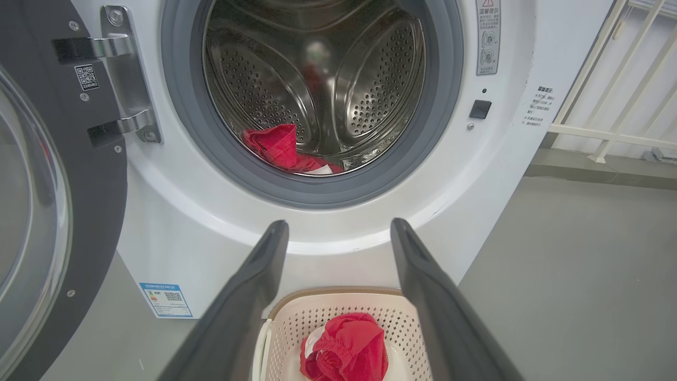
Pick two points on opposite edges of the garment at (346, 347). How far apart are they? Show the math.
True size ≈ 15.1 cm
Endpoints: (301, 347), (384, 347)
Size in pixels = 384 - 301 = 83 px
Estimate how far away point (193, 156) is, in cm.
31.5
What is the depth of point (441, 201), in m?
0.37
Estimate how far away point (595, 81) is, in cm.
106.5
